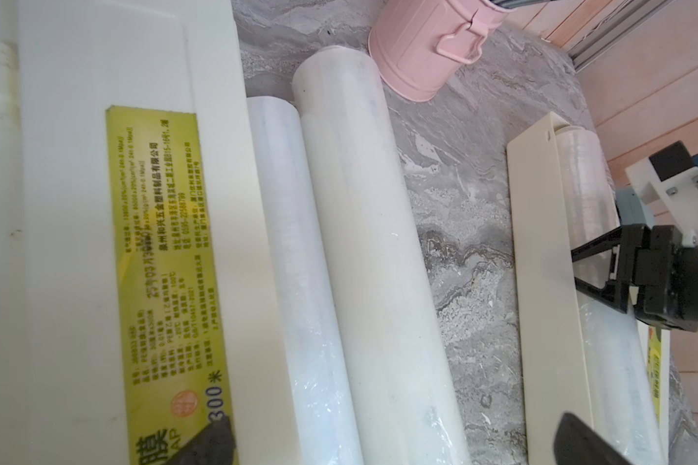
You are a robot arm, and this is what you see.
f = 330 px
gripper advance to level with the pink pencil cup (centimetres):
26
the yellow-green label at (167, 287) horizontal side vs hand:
left
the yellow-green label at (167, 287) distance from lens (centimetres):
12
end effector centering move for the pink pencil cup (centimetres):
right 4, then up 12
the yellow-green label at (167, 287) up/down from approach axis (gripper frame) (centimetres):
up 2
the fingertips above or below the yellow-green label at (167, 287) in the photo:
below
